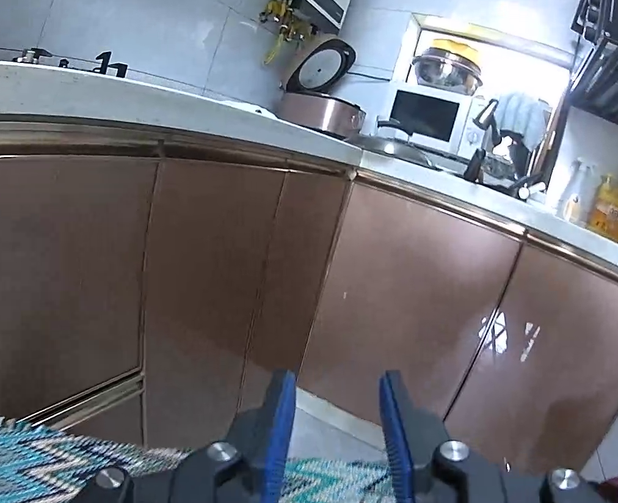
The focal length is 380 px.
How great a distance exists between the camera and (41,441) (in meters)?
0.266

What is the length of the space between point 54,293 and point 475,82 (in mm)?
1506

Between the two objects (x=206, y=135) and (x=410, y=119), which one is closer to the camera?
(x=206, y=135)

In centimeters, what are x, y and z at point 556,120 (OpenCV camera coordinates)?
(88.0, -49.8, 108.4)

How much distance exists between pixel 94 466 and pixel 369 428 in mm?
891

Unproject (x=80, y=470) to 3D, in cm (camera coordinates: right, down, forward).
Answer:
(-21.9, 19.5, 25.6)

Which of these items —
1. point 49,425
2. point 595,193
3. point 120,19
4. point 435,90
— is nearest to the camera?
point 49,425

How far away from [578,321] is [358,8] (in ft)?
4.885

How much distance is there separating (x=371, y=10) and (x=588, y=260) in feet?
4.384

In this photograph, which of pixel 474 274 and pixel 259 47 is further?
pixel 259 47

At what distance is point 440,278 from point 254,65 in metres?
0.991

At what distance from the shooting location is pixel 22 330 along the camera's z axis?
0.307 metres

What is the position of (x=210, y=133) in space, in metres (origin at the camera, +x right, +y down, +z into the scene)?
(-0.129, -0.155, 0.464)

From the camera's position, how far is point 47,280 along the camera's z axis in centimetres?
32.7

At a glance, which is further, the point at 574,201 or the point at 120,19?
the point at 574,201

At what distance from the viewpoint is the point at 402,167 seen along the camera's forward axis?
87.5cm

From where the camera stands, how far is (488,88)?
130.1cm

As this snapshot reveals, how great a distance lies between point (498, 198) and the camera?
77.8cm

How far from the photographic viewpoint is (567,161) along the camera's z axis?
1114 millimetres

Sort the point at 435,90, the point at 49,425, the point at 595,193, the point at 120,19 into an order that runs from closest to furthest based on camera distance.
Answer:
the point at 49,425, the point at 120,19, the point at 595,193, the point at 435,90

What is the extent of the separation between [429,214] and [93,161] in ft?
2.402

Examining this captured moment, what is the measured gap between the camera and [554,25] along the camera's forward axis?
42.03 inches

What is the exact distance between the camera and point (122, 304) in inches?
17.22
